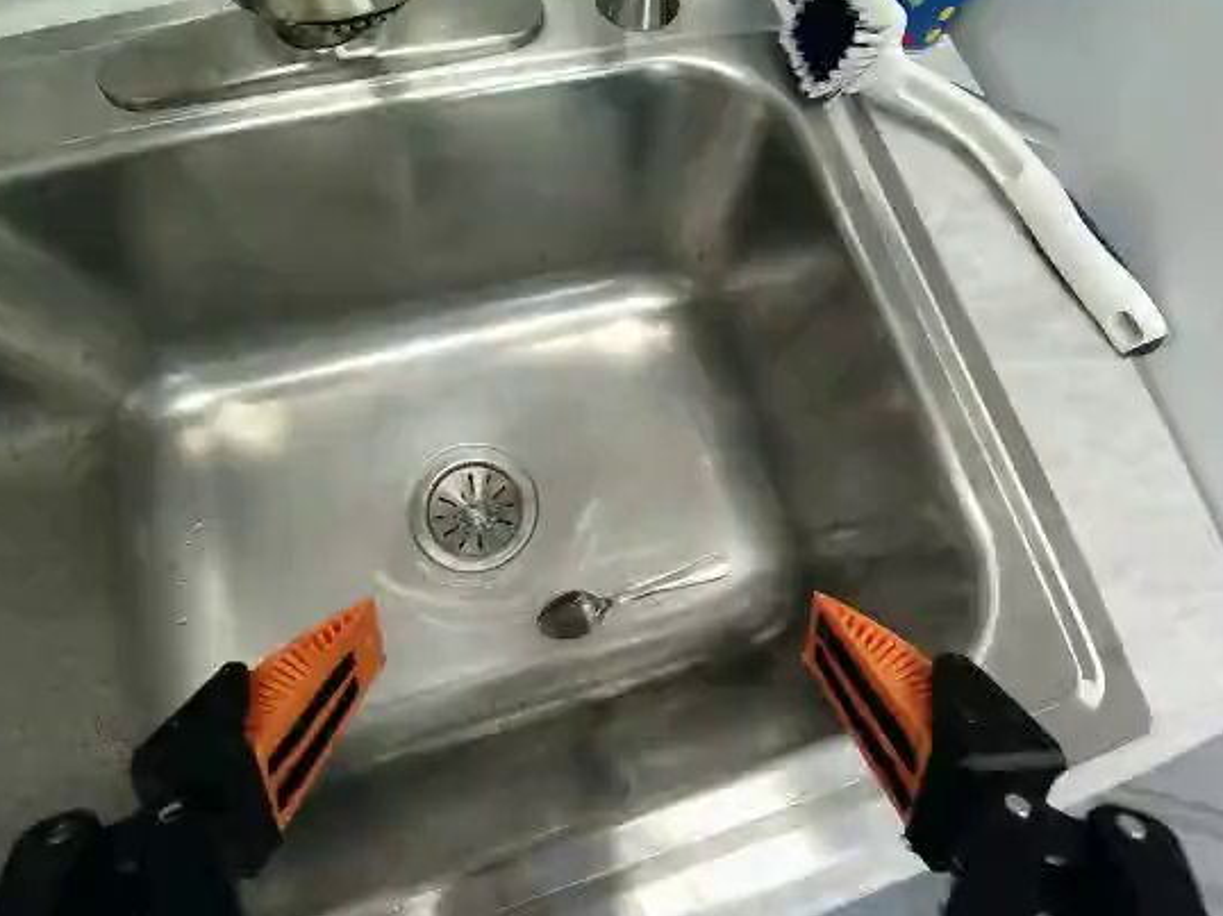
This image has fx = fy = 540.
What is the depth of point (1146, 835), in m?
0.094
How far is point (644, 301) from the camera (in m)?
0.520
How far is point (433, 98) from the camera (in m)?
0.326
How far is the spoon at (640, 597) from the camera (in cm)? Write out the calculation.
True size ≈ 15.8 cm
Opposite edges: (540, 623), (721, 577)
Apparent size = √((721 - 540)² + (623 - 577)²) = 187 px
Depth = focal length · true size / apparent size = 540 · 15.8 / 187 = 45.6 cm
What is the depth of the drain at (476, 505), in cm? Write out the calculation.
True size ≈ 10.7 cm
Opposite edges: (442, 565), (505, 457)
Apparent size = √((505 - 442)² + (565 - 457)²) = 125 px
Depth = focal length · true size / apparent size = 540 · 10.7 / 125 = 46.2 cm
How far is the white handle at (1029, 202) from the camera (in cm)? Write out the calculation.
True size ≈ 22.8 cm
Opposite edges: (883, 55), (1163, 337)
Apparent size = √((1163 - 883)² + (337 - 55)²) = 397 px
Depth = focal length · true size / apparent size = 540 · 22.8 / 397 = 31.0 cm
